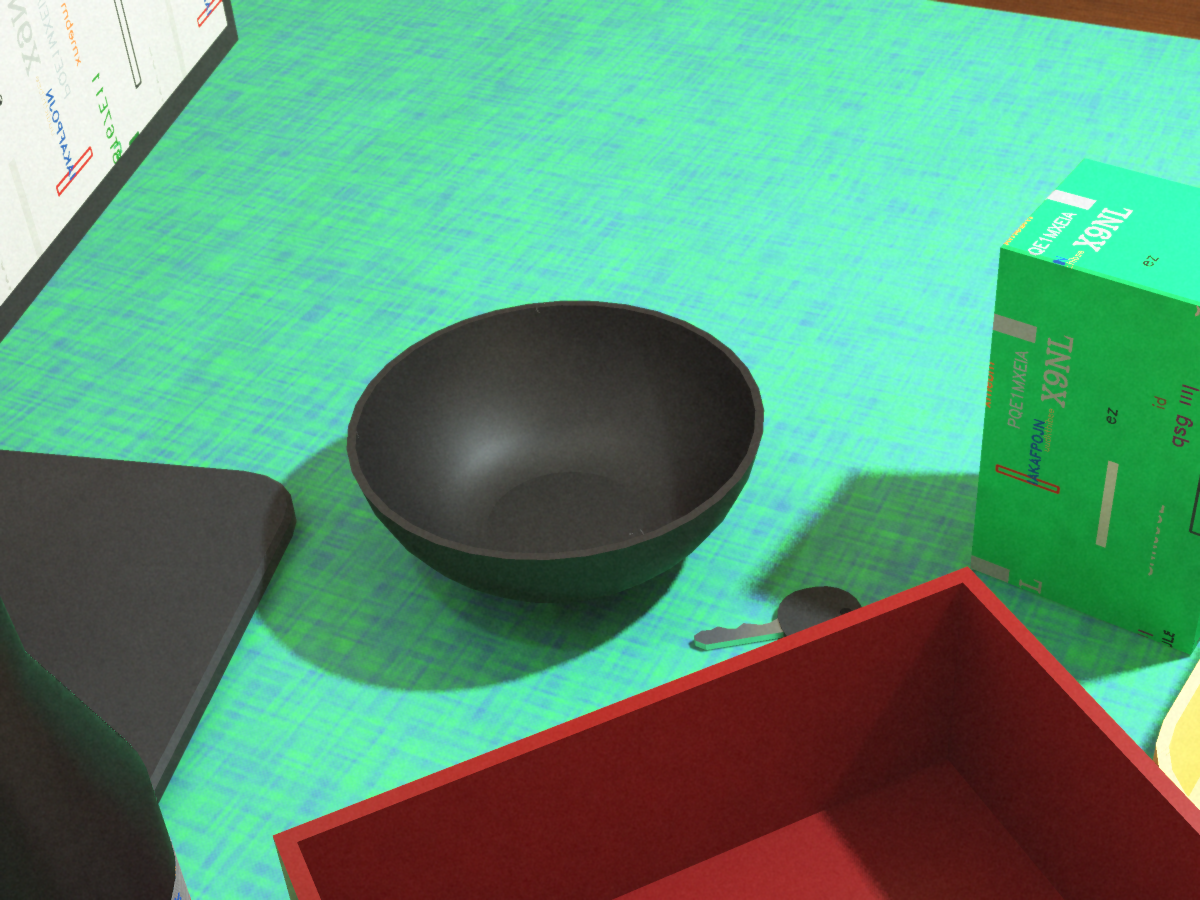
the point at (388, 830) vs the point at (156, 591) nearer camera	the point at (388, 830)
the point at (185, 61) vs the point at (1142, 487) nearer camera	the point at (1142, 487)
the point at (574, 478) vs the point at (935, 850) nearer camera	the point at (935, 850)
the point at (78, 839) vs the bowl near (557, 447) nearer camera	the point at (78, 839)
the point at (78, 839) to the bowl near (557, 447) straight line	33.2 centimeters
